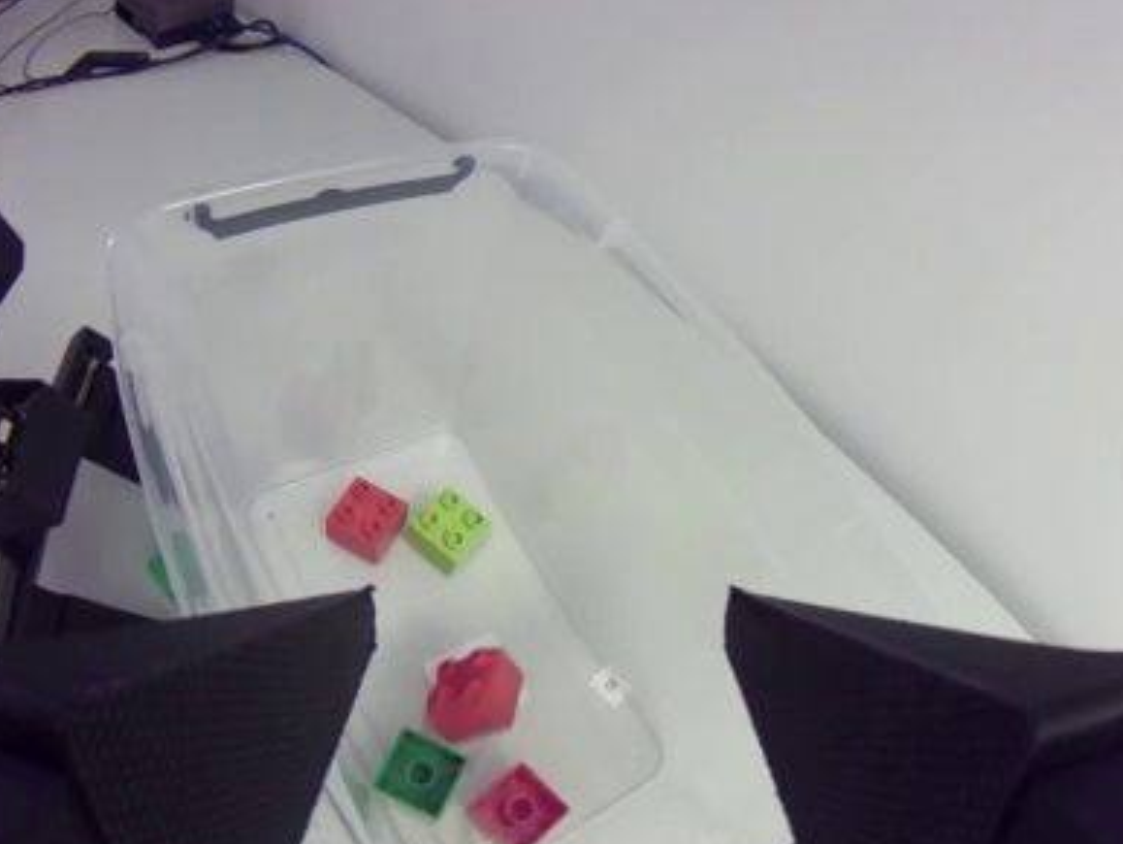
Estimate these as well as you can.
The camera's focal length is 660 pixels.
From the lens, the lime brick is about 33cm away.
The breadth of the lime brick is about 4cm.
